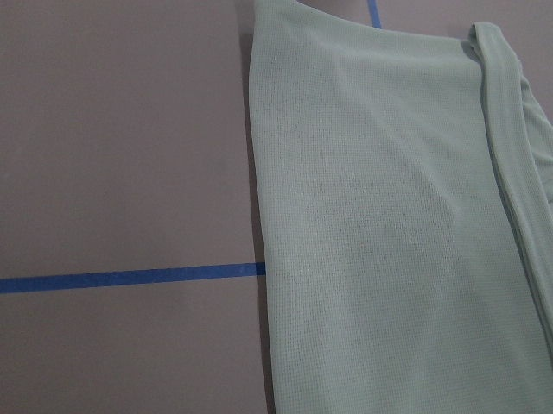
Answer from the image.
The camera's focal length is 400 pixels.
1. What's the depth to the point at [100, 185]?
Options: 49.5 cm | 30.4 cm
30.4 cm
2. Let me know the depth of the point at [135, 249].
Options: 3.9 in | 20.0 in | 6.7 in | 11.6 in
11.6 in
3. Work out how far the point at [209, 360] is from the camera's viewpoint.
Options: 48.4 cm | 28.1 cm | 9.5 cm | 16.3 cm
28.1 cm
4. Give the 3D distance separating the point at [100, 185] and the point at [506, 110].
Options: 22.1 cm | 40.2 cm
40.2 cm
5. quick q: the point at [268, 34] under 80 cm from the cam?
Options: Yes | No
Yes
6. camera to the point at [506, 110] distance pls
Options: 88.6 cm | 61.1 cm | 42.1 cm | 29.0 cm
42.1 cm
